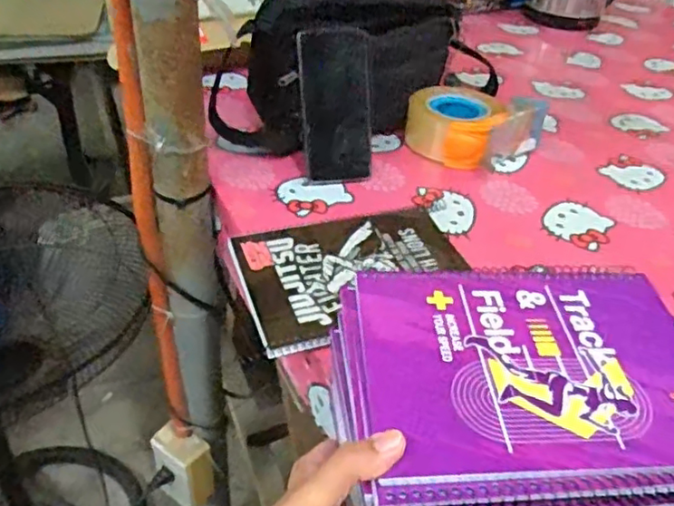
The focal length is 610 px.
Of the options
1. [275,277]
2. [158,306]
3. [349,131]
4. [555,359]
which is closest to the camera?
[555,359]

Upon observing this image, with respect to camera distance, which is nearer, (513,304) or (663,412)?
(663,412)

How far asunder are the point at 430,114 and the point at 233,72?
32.3 cm

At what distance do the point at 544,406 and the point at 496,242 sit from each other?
0.323 m

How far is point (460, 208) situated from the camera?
66.6 cm

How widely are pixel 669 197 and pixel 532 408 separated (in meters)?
0.510

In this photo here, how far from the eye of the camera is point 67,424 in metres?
1.454

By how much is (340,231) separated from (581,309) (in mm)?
274

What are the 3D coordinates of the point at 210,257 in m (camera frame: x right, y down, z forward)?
(-0.150, 0.005, 0.724)

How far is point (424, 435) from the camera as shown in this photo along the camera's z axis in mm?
303

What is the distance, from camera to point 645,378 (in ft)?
1.111

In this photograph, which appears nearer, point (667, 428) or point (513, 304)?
point (667, 428)

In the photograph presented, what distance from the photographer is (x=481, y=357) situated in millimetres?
344

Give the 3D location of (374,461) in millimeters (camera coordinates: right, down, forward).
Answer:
(18, 98, 287)

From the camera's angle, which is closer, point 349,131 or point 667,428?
point 667,428

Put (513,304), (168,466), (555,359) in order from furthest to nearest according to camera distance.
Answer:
(168,466) > (513,304) > (555,359)

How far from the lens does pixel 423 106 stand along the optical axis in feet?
2.471

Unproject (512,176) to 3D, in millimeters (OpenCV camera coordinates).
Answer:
(212, -93, 733)

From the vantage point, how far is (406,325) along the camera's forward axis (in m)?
0.362

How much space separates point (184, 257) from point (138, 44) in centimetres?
25.1

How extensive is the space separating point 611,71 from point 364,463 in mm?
976

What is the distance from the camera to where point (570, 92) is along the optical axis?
95.0 cm

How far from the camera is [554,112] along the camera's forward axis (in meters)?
0.891
